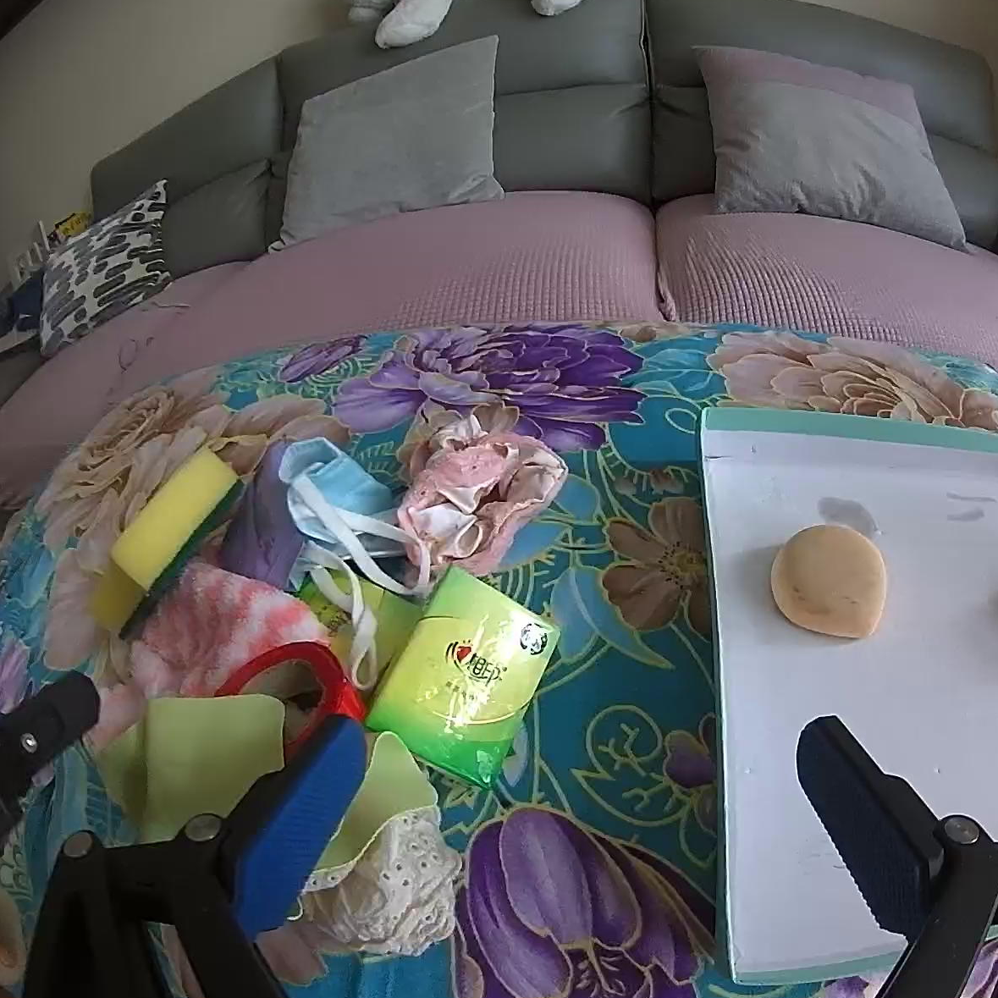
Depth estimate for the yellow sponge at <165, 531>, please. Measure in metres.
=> I'd say 0.160 metres.
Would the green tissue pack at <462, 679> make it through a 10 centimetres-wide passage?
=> Yes
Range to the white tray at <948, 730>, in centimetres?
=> The depth is 15.5 centimetres.
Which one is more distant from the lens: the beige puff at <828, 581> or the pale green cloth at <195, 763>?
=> That would be the beige puff.
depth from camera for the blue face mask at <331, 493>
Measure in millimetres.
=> 183 millimetres from the camera.
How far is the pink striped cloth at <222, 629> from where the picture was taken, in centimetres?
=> That's 16.0 centimetres.
